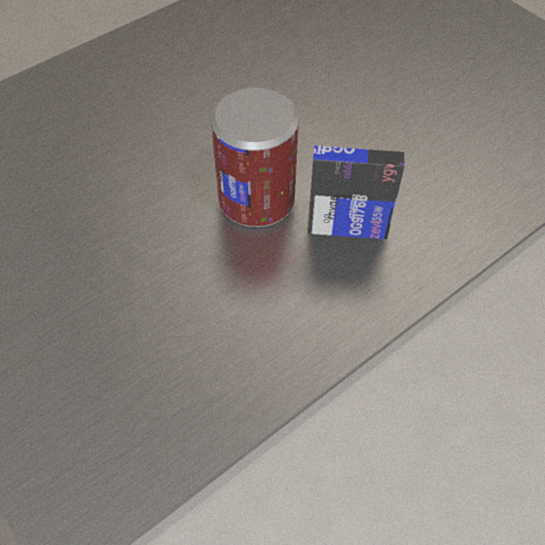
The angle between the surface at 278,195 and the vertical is 0 degrees.
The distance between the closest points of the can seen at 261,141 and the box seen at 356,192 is 0.7 inches.
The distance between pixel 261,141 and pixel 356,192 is 3.7 inches.
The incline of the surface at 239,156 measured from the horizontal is 90 degrees.
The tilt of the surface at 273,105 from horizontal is 0 degrees.
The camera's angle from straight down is 34 degrees.
